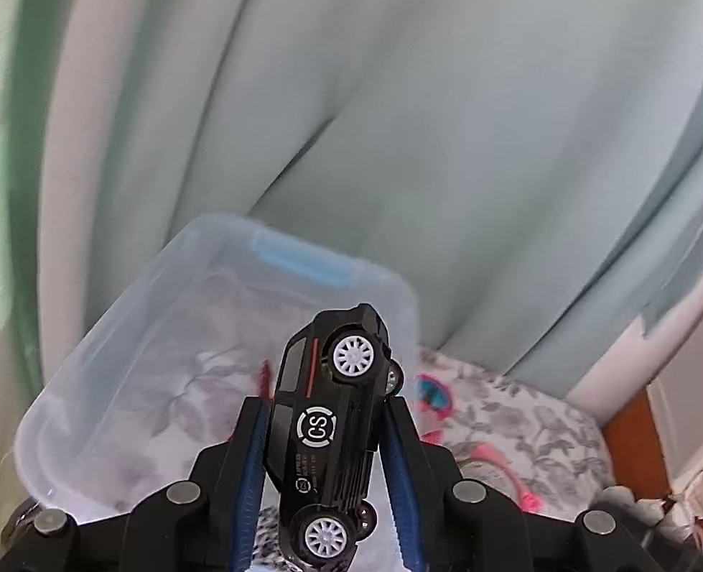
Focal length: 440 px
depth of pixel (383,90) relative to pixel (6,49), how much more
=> 20cm
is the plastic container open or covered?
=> open, no lid on
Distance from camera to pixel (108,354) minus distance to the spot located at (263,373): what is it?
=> -20cm
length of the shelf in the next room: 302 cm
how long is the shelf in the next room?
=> 302 cm
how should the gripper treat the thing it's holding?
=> keep a steady, gentle grip on its body so it doesn't slip or get scratched.
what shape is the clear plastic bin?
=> rectangular with rounded corners
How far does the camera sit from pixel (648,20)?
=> 31cm
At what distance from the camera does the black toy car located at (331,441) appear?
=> 10cm
